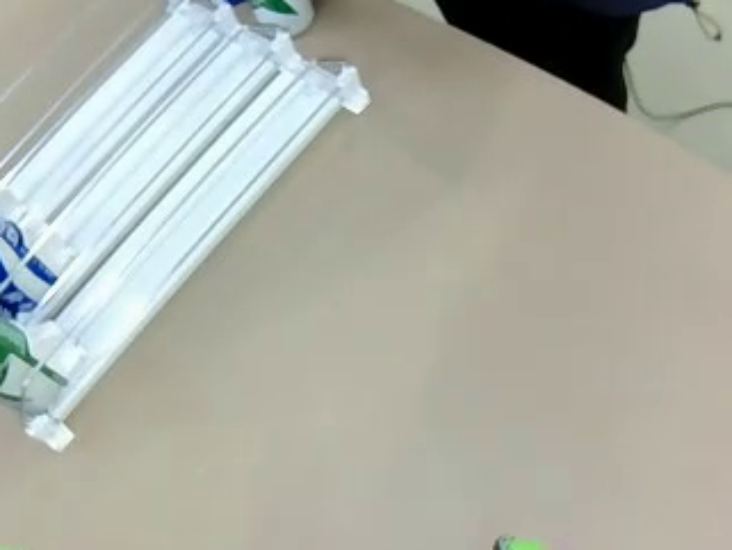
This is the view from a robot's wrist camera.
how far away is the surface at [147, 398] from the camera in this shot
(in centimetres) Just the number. 60.6
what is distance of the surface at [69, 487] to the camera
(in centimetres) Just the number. 58.6
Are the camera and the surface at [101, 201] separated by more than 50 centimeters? yes
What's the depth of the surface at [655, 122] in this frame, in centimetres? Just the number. 164.0
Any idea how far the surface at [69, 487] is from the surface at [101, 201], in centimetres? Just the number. 24.4
